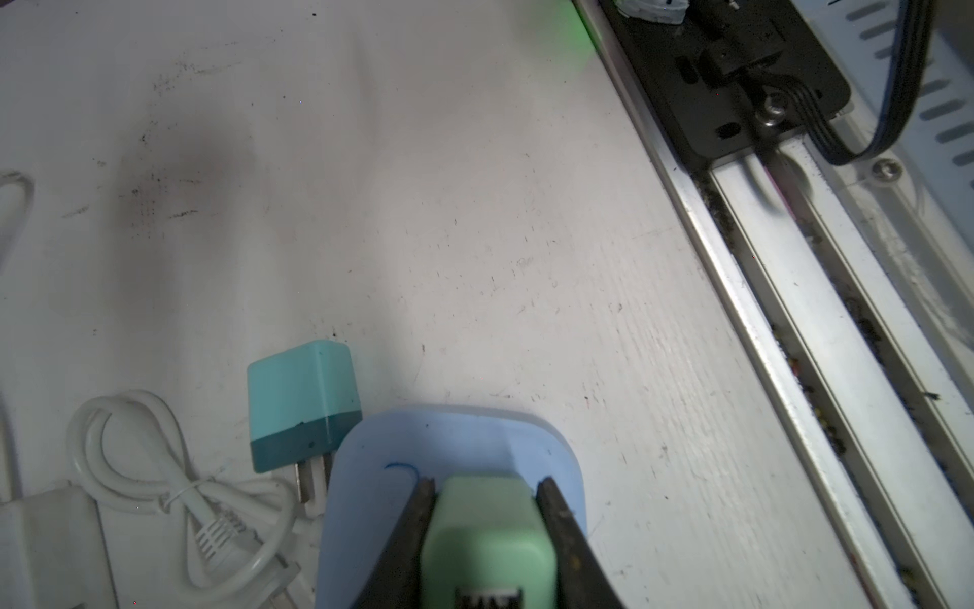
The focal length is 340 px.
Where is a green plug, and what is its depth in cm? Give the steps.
Position in the image: (515, 561)
Endpoints: (424, 542), (551, 542)
Span in the image = 551 - 424 = 127 px
True span ~ 2.4 cm
Depth = focal length * true span / span in the image = 340 * 2.4 / 127 = 6.4 cm
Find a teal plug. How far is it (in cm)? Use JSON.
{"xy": [302, 392], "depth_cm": 14.5}
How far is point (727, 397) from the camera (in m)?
0.143
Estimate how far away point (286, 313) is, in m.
0.184
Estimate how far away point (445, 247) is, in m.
0.176
